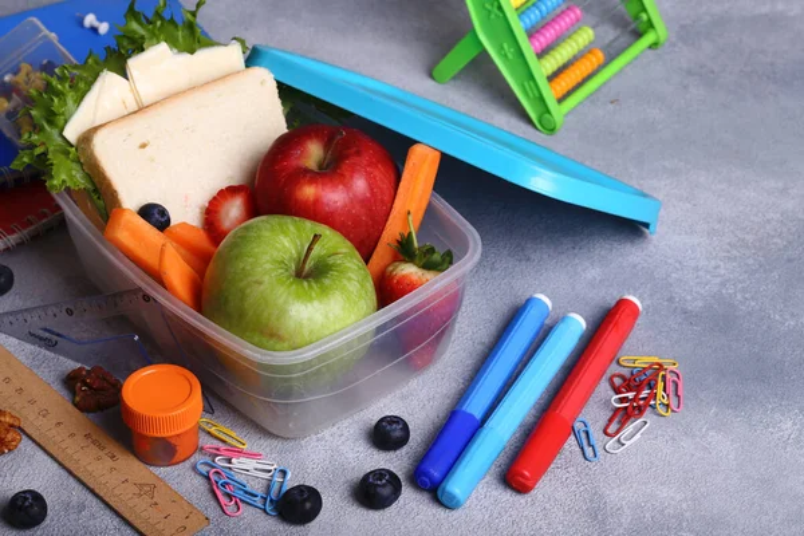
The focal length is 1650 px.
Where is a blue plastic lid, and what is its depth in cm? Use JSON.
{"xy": [460, 138], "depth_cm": 74.5}
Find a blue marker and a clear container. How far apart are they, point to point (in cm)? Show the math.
Blue marker: at (483, 391), depth ≈ 71.4 cm
Clear container: at (314, 366), depth ≈ 67.2 cm
Offset across the image ≈ 7.2 cm
Depth offset = 71.4 − 67.2 = 4.2 cm
Distance = √(offset across the image² + depth offset²) = √(7.2² + 4.2²) = 8.3 cm
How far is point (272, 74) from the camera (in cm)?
77.1
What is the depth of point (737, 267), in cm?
83.1
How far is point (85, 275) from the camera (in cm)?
77.8
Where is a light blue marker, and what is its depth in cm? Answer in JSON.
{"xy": [511, 412], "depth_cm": 70.4}
